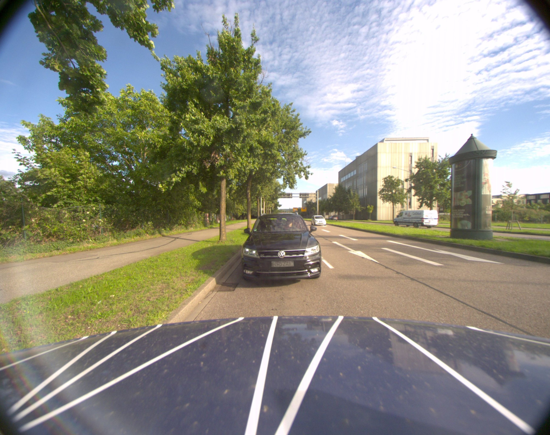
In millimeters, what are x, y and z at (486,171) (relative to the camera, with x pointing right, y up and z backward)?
(10087, 2326, -9265)

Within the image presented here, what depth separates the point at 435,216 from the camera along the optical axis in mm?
22210

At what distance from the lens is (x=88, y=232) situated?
826 centimetres

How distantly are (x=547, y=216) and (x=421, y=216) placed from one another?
128 ft

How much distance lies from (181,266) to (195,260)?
690 millimetres

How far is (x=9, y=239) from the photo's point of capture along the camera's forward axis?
5786mm

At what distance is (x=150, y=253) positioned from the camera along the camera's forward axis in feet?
26.6

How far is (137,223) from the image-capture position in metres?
11.0

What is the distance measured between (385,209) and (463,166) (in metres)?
53.8

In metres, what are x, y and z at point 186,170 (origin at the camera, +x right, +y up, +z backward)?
(-3.60, 1.97, -7.75)

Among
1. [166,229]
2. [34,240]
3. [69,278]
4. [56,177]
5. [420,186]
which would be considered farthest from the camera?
[420,186]

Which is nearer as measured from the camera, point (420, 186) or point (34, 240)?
point (34, 240)

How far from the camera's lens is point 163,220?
13701mm

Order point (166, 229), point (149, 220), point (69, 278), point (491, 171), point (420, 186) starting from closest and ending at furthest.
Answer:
point (69, 278) < point (491, 171) < point (149, 220) < point (166, 229) < point (420, 186)

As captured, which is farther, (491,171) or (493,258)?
(491,171)

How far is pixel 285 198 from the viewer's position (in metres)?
45.2

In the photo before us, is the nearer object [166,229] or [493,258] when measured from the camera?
[493,258]

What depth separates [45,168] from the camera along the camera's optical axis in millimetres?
9418

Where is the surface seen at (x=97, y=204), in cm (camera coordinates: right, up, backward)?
(-974, 81, -1054)

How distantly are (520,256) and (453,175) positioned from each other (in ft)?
18.7

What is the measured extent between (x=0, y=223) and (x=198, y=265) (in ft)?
19.9

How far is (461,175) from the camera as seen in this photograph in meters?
9.80

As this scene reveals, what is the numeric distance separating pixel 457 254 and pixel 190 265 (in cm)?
987
